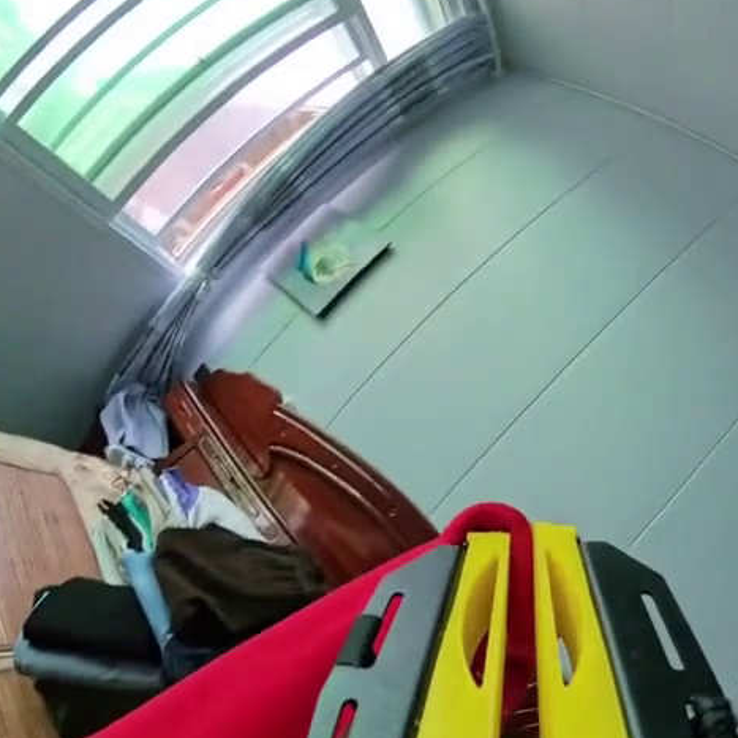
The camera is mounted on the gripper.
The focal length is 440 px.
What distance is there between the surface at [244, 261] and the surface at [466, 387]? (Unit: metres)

1.359m

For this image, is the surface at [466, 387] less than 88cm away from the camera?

No

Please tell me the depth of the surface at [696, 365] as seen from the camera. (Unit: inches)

52.2in

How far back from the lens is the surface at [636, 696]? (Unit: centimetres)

5.0cm

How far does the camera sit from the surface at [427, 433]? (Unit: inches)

65.8in

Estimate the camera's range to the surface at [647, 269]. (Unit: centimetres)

157.1cm

